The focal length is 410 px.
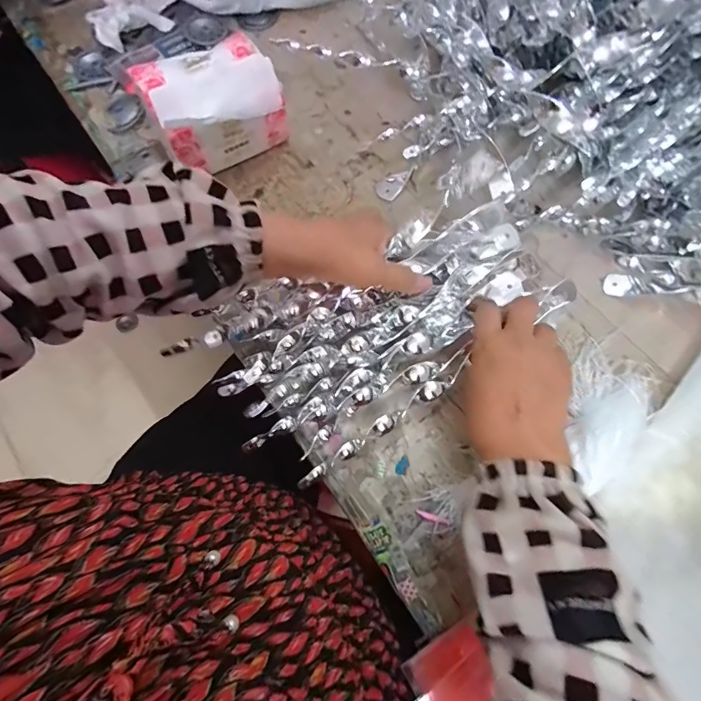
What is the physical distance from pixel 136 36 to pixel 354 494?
677 mm

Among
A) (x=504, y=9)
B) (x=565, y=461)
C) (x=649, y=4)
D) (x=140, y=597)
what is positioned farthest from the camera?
(x=504, y=9)

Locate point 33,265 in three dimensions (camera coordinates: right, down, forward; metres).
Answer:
(-0.180, -0.048, 0.237)

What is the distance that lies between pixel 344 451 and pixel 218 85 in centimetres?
38.3

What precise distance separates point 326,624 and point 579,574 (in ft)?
0.543

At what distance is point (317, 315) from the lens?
0.347m

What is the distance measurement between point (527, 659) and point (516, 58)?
0.568m

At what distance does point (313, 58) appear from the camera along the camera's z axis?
52.6 centimetres

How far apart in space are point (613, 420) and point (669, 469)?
5.7 centimetres

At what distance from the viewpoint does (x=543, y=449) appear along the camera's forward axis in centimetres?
26.3

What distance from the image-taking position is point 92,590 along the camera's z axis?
204 mm

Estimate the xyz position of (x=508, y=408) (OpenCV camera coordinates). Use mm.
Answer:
(110, 40, 280)

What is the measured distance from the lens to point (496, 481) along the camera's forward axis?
0.262m

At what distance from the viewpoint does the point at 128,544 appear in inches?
9.39

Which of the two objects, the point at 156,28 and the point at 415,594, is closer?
the point at 415,594

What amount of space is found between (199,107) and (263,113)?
6.5 cm

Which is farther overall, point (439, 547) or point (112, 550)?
point (439, 547)

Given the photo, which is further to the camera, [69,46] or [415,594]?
[69,46]

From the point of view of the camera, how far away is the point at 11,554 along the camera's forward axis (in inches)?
8.14

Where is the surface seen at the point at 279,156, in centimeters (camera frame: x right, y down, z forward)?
(-8.5, -23.4, 49.2)

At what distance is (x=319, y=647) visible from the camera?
10.38 inches

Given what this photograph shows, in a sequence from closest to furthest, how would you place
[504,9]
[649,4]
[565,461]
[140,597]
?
[140,597] → [565,461] → [649,4] → [504,9]

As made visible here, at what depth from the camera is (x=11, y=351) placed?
258mm
